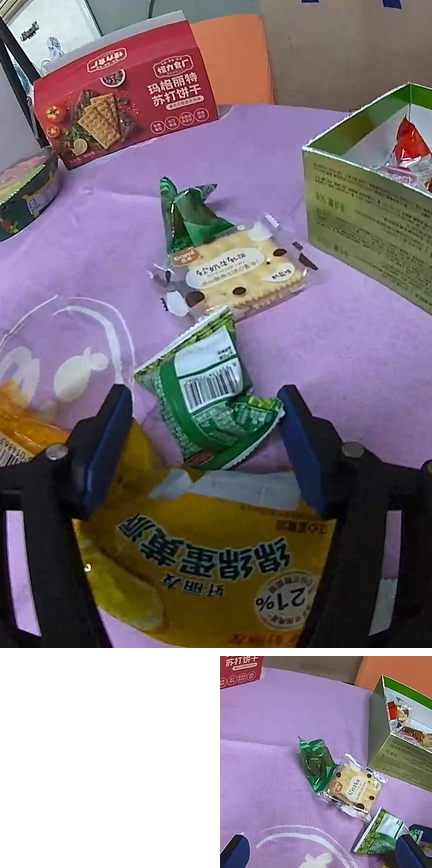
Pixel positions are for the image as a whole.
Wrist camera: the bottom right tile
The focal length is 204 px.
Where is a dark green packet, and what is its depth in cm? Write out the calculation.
Location: (317, 760)
Endpoints: (305, 741), (328, 783)
Size in pixels = sqrt((328 - 305)**2 + (783 - 741)**2) = 48 px
Real size ~ 5.7 cm
Depth = focal length * real size / size in pixels = 204 * 5.7 / 48 = 24.2 cm
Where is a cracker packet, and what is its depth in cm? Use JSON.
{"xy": [356, 785], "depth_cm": 24.8}
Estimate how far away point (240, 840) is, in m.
0.100
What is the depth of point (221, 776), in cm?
21.6
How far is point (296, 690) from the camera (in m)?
0.360
